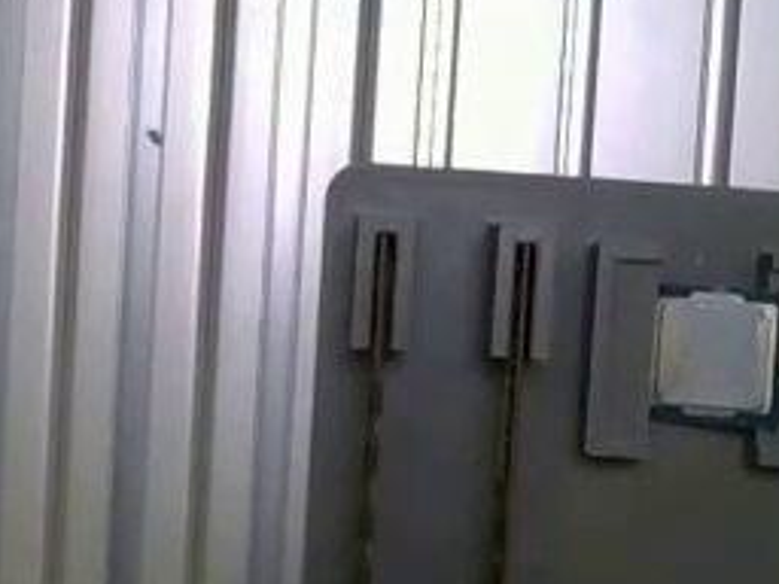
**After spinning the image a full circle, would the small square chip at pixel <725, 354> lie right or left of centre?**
Right.

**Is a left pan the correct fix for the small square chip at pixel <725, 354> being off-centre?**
No.

